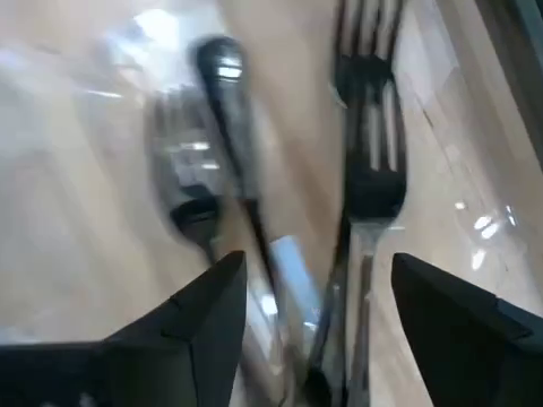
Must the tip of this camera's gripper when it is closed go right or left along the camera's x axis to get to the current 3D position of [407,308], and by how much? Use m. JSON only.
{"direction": "right", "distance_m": 0.018}

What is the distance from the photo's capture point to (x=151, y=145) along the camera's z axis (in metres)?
0.15

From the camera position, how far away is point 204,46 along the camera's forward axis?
5.78 inches

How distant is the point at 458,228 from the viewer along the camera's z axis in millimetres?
150

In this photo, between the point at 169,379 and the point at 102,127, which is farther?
the point at 102,127

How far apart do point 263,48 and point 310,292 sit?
0.10 metres

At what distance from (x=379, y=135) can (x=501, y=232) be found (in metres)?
0.07

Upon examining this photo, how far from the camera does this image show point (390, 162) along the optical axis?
0.14 m

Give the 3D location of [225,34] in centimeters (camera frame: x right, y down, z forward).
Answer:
(-1.8, -6.8, 14.9)

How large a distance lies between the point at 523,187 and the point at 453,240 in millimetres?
37

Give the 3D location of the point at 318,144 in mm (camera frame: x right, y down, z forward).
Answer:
(20, -24, 150)

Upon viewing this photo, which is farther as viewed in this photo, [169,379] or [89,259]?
[89,259]

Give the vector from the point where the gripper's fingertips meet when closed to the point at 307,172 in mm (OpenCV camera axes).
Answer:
(-3, -31, 43)

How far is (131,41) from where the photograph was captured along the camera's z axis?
0.494 ft

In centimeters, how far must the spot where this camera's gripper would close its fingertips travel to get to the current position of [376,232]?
4.7

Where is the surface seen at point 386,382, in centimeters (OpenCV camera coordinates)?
(5.0, 7.9, 15.7)

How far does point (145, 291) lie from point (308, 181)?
3.28 inches

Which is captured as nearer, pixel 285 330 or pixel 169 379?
pixel 169 379

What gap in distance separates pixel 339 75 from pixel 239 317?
0.10 m

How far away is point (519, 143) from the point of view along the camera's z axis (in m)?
0.14

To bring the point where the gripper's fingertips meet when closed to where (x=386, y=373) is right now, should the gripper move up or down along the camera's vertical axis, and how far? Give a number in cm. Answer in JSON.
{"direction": "down", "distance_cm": 5.6}

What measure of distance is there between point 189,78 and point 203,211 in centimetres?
5.4

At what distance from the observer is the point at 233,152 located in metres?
0.15

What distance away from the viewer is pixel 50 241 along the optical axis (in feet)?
0.52

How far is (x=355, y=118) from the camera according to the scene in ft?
0.47
